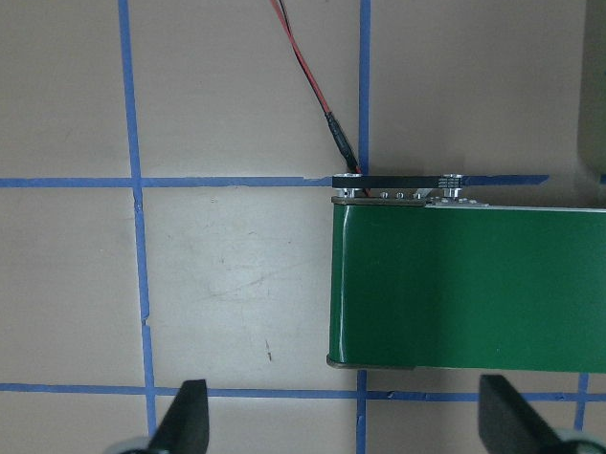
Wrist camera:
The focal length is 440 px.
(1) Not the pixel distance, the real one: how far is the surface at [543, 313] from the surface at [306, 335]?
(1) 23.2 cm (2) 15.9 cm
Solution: 1
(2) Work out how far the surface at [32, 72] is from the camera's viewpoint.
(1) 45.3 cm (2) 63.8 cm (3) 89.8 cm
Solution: 1
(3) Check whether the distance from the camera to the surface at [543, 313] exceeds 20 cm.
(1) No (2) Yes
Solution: 2
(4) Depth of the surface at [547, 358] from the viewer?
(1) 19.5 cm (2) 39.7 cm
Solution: 2
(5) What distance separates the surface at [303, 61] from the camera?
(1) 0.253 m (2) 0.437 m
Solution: 2
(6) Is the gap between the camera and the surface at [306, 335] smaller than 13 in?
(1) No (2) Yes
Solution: 1
